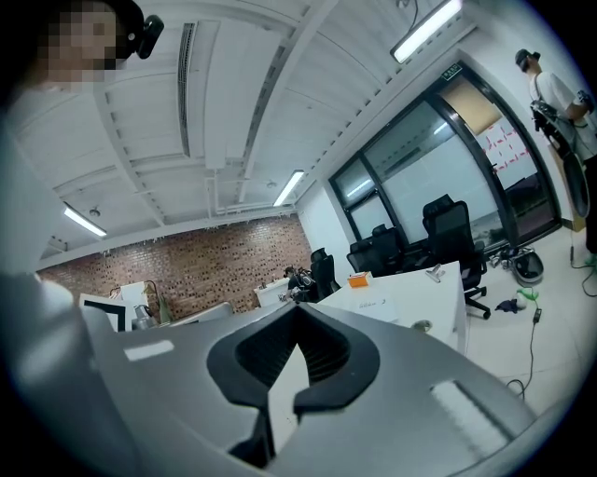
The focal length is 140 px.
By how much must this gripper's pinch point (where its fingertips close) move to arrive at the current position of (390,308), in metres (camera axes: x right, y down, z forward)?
(0.378, 0.262, 0.363)

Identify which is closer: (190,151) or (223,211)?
(190,151)

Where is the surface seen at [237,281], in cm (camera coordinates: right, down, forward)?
(-131.5, 106.5, 273.8)

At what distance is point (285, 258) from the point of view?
345.0 centimetres

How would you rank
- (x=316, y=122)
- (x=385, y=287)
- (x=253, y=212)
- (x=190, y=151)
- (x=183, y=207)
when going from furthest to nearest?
(x=253, y=212), (x=183, y=207), (x=316, y=122), (x=190, y=151), (x=385, y=287)

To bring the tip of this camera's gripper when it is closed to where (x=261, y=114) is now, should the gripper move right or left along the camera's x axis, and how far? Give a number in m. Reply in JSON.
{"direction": "left", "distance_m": 0.430}

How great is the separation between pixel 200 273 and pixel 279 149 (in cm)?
281.2

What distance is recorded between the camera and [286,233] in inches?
146.14

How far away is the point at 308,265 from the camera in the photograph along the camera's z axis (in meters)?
3.662

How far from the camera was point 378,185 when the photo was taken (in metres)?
2.293

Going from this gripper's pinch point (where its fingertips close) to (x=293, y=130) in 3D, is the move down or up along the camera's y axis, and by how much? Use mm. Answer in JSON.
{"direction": "up", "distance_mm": 1595}

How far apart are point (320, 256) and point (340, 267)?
54.89 inches

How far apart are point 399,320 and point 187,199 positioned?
3.325 m

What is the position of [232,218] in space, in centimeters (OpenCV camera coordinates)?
(-154.1, -30.9, 305.5)

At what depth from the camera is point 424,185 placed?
1687 millimetres

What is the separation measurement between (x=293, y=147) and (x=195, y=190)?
6.374 ft

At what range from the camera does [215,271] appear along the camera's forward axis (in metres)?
2.603

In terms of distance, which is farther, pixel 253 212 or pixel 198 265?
pixel 253 212

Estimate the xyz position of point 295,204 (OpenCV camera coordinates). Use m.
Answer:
(-0.120, -0.796, 4.019)

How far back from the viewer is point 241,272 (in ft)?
9.316

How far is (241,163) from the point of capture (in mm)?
2115

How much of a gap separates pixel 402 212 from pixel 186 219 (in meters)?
4.359

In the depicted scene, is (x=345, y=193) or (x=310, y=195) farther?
(x=310, y=195)

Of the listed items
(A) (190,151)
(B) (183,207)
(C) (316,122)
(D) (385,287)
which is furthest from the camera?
(B) (183,207)

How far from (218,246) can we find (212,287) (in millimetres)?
879

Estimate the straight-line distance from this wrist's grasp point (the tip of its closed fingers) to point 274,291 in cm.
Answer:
285.6

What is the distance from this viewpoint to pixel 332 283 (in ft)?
6.362
